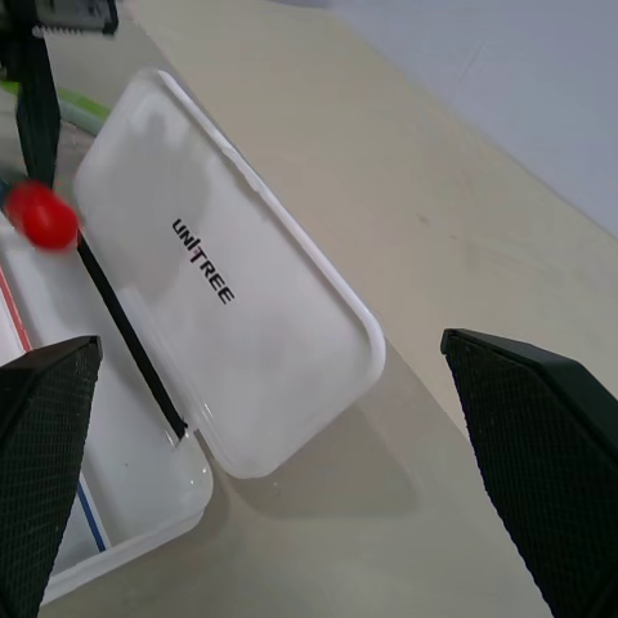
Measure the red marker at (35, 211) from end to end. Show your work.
Physical span ≈ 3.4 cm
Edge pixels: (12, 190), (73, 246)
Span in the image = √((73 − 12)² + (246 − 190)²) = 83 px
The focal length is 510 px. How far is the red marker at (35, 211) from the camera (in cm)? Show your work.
Distance from the camera = focal length × physical span ÷ span in the image = 510 × 3.4 ÷ 83 = 20.9 cm
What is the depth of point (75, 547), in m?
0.185
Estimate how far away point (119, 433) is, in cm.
22.3
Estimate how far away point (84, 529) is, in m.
0.191
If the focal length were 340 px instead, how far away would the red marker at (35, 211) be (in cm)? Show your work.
Distance from the camera = focal length × physical span ÷ span in the image = 340 × 3.4 ÷ 83 = 13.9 cm
